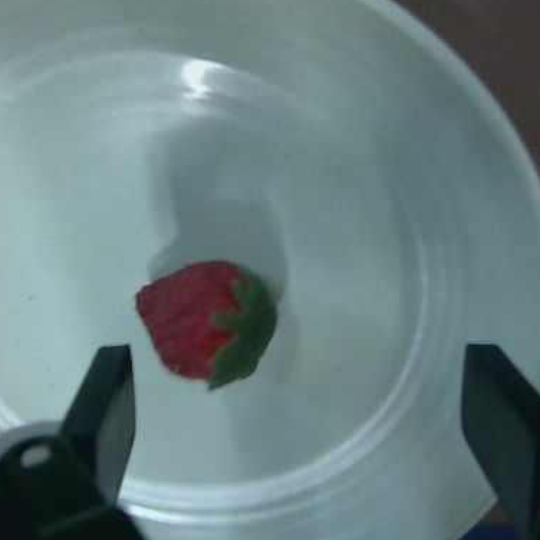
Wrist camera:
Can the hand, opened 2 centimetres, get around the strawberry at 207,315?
no

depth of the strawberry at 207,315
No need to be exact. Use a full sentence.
The range from the camera to the strawberry at 207,315 is 17 centimetres.

